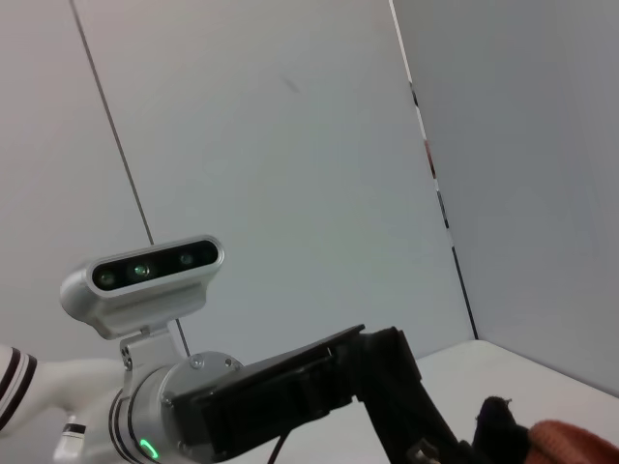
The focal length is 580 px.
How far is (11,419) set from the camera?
40.3 centimetres

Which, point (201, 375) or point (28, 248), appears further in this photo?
point (28, 248)

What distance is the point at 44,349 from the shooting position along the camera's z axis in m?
0.76

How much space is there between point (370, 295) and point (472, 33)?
38.5 cm

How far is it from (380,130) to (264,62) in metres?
0.19

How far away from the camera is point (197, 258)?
360 mm

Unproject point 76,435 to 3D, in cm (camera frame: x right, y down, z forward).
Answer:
(-16.3, 13.8, 40.4)

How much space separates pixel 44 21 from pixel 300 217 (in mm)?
407

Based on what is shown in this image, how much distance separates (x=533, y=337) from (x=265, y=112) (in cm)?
46.2

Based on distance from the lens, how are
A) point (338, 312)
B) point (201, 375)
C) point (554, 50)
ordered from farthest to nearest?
1. point (338, 312)
2. point (554, 50)
3. point (201, 375)

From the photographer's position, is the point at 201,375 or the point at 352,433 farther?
the point at 352,433

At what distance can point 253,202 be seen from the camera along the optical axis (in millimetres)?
814

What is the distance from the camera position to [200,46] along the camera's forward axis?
0.78m

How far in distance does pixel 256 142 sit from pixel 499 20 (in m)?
0.34

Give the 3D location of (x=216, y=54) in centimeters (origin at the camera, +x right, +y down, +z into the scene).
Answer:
(-13.4, -23.9, 78.7)

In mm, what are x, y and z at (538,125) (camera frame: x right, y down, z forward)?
(234, -114, 623)

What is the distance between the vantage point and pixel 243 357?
2.719 ft

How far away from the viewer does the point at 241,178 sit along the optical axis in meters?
0.81

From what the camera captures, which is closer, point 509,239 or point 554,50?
point 554,50

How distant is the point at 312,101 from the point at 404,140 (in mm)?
149

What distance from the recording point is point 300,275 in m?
0.84

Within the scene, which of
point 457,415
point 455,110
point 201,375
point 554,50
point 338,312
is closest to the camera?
point 201,375

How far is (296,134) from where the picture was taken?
82.2 cm
